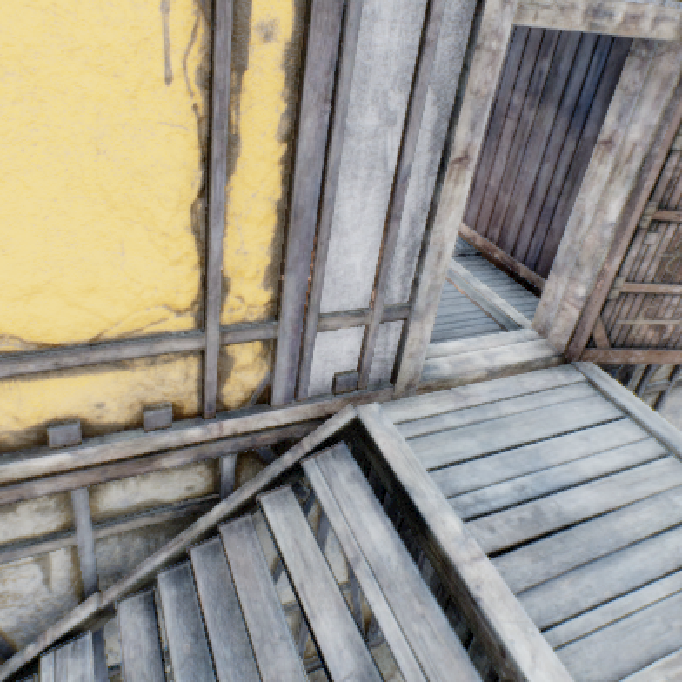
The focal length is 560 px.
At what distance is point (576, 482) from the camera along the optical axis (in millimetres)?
3152

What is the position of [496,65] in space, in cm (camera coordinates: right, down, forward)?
(71, -127, 244)

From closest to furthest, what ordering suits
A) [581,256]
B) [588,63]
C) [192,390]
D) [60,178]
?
[60,178], [192,390], [581,256], [588,63]

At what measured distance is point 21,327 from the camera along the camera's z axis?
231cm

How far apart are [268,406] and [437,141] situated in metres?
1.68

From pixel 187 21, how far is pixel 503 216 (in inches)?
157

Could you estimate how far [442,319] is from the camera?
14.8 ft

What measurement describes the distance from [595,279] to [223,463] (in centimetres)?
262

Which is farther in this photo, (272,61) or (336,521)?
(336,521)

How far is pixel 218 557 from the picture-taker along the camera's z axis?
3.24 metres

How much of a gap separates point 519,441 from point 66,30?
9.82 feet

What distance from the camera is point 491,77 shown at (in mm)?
2465

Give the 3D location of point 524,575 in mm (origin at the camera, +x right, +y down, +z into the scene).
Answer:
(799, 1004, 2660)

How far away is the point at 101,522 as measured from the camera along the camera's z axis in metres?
3.12

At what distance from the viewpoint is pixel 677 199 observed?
11.0ft

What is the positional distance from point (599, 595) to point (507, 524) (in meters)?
0.45

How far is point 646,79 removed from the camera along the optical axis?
309cm

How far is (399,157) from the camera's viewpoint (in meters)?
2.57

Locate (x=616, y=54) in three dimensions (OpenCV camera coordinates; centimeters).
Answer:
(202, -211, 393)

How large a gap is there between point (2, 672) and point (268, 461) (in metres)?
1.87

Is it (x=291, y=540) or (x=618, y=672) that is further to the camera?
(x=291, y=540)

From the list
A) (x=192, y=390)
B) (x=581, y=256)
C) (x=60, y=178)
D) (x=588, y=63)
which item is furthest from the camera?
(x=588, y=63)
